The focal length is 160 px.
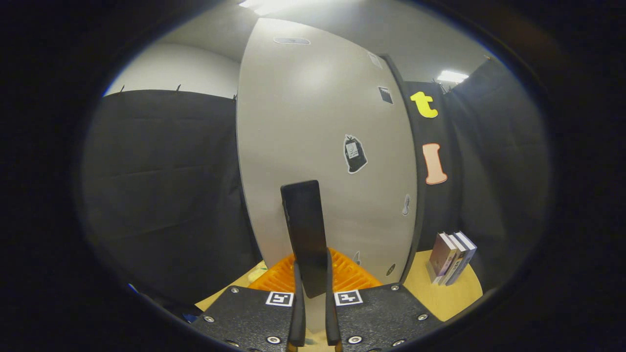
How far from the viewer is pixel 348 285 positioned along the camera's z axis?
8.4cm
